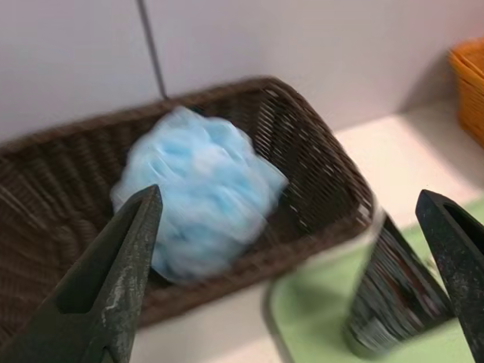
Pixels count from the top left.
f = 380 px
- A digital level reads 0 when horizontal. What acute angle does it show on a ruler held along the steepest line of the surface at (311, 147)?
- 79°
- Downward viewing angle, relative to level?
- 47°
